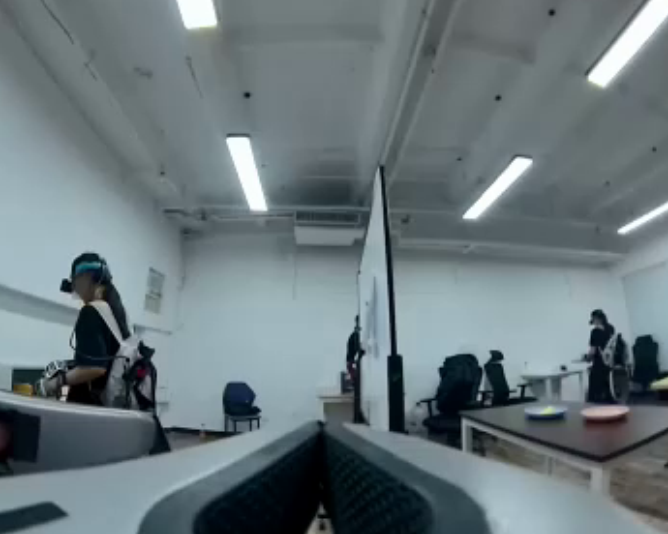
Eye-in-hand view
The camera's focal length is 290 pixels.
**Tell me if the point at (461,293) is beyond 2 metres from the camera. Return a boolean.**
true

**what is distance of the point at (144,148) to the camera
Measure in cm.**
258 centimetres

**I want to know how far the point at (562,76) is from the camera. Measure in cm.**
224 centimetres

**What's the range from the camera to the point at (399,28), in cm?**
187 centimetres

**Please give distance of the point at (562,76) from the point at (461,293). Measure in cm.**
320 centimetres

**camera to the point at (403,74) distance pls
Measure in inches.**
90 inches

